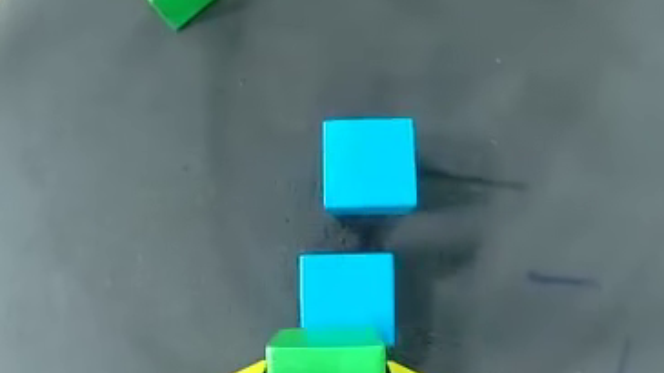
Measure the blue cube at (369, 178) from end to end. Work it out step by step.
True size ≈ 3.2 cm
Edges: (369, 119), (369, 215)
Apparent size = 215 − 119 = 96 px
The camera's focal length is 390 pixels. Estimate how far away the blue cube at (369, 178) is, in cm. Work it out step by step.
Distance = focal length × true size / apparent size = 390 × 3.2 / 96 = 13.0 cm
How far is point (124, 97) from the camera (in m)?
0.163
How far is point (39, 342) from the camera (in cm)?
15.7
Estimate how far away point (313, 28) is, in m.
0.159
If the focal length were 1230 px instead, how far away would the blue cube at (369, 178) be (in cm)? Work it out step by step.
Distance = focal length × true size / apparent size = 1230 × 3.2 / 96 = 41.0 cm
